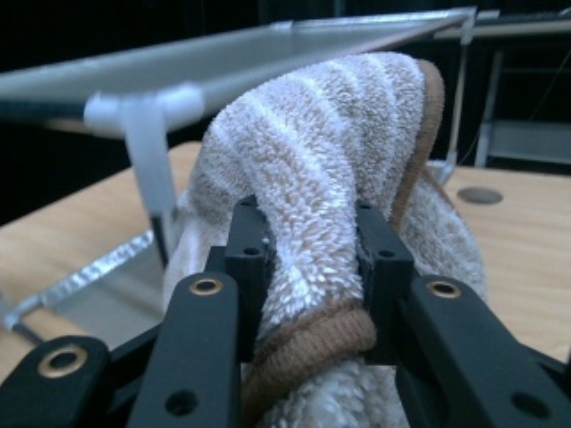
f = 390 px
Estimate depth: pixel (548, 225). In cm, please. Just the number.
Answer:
39.9
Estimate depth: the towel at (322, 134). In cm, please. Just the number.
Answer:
10.1
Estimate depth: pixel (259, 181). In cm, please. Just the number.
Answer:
9.8
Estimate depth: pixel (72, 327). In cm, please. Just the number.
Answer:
32.4
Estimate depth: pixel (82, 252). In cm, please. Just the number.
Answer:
43.5
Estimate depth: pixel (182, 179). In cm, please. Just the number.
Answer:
61.1
